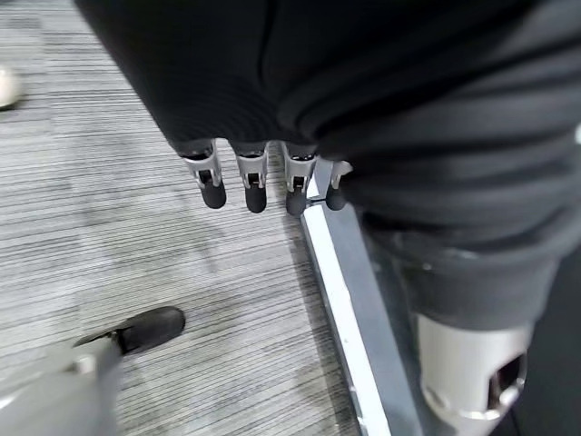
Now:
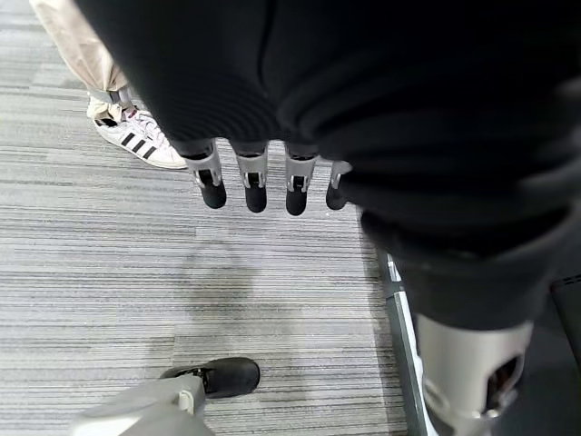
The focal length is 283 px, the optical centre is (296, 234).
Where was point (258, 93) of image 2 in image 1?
on the gripper
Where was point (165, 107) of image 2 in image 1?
on the gripper
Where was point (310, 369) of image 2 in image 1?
[235, 299]
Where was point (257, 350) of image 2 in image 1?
[176, 295]
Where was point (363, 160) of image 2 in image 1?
on the gripper
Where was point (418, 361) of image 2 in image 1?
[327, 268]
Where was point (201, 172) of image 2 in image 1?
on the gripper
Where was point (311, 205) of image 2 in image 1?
hidden
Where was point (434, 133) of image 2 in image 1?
on the gripper
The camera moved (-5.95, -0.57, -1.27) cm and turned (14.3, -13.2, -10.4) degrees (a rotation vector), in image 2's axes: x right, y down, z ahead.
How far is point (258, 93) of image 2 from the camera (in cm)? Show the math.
Match in image 1: it moves with the camera, so can't triangulate
Depth ≈ 6.3 cm
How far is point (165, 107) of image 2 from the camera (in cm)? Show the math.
Match in image 1: it moves with the camera, so can't triangulate
Depth ≈ 7.3 cm
